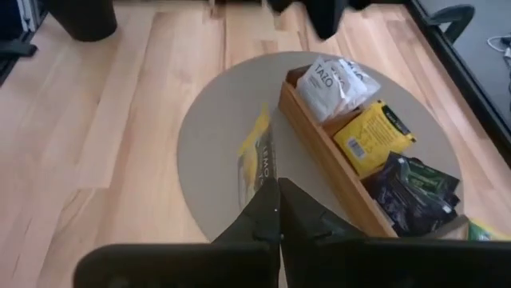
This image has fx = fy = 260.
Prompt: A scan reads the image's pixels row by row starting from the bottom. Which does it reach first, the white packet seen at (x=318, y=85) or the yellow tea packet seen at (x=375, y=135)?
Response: the yellow tea packet

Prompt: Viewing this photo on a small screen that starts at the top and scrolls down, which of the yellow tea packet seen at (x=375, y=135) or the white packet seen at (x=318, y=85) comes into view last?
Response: the yellow tea packet

